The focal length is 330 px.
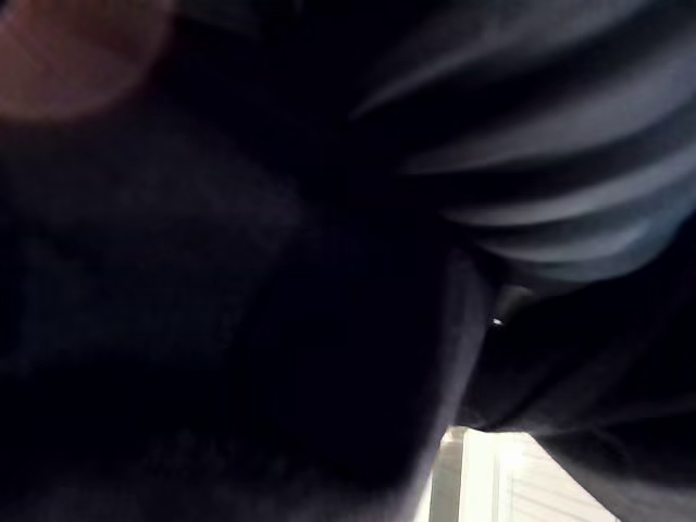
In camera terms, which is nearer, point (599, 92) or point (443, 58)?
point (599, 92)

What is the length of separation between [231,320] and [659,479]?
108 mm

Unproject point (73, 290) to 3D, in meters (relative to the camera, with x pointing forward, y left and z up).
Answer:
(0.072, 0.061, -0.004)

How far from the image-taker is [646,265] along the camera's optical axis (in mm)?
77

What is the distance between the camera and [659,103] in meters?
0.084

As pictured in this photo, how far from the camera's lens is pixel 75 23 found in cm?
7.6

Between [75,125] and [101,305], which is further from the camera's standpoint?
[75,125]

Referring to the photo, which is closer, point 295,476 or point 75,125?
point 295,476

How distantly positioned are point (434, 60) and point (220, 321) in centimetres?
9.4

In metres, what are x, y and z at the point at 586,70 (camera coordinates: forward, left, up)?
(0.073, -0.051, 0.045)

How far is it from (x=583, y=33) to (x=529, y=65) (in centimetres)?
1.1

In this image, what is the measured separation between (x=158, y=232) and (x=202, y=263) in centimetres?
1.3

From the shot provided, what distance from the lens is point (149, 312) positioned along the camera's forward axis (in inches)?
2.89

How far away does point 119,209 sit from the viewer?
8.4cm

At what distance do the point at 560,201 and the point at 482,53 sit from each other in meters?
0.046

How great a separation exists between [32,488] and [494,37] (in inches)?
4.65

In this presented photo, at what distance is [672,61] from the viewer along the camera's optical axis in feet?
0.214

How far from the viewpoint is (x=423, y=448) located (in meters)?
0.071

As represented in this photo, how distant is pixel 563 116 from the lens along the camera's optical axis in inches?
3.12

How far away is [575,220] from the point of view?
0.064 meters

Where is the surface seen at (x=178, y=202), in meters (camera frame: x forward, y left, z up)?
(0.083, 0.044, 0.017)
